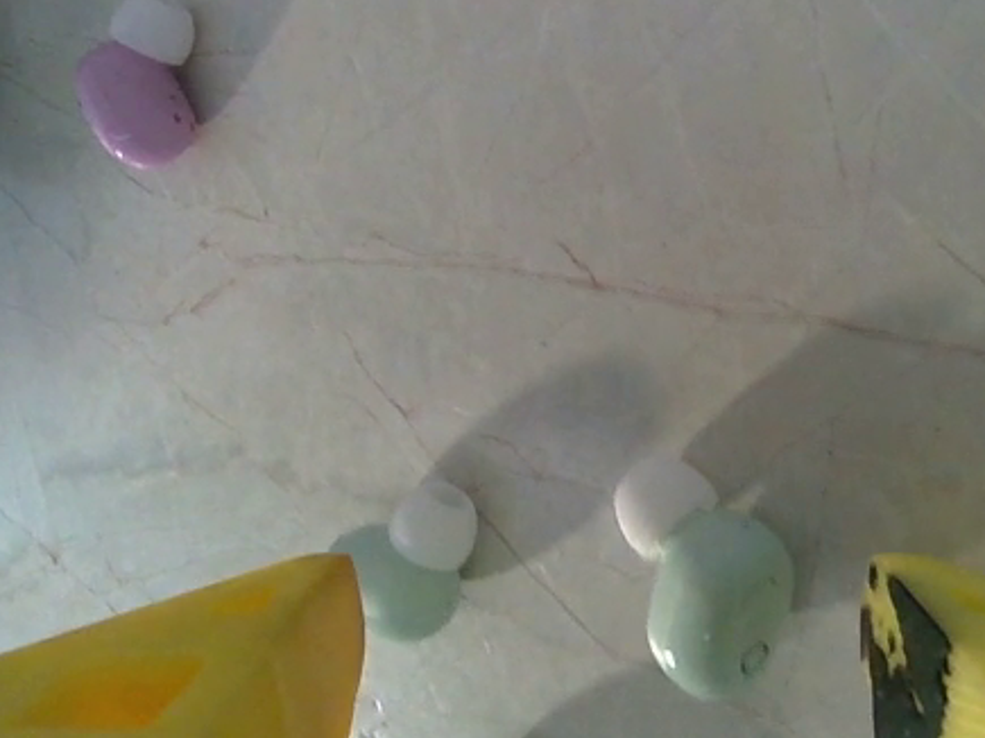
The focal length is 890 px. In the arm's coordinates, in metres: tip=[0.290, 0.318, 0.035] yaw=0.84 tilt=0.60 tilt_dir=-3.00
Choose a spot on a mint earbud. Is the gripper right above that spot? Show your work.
Mint earbud: at (716, 598)
Going straight down, the gripper lands at: (682, 536)
Offset right in the picture: about 0.005 m
Offset up in the picture: about -0.006 m
Picture right, in the arm's axes = (cos(yaw), sin(yaw)) = (cos(0.84), sin(0.84)) = (0.667, 0.745)
Picture up, in the arm's axes = (-sin(yaw), cos(yaw)) = (-0.745, 0.667)
Move = offset right * picture right + offset up * picture up = 0.005 * (0.667, 0.745) + (-0.006) * (-0.745, 0.667) = (0.008, 0.000) m
Goal = tip + move = (0.290, 0.318) + (0.008, 0.000) = (0.298, 0.318) m
Distance to move = sqrt(0.008^2 + 0.000^2) = 0.008 m
Lined up (within 0.02 m)? 0.008 < 0.02, so yes
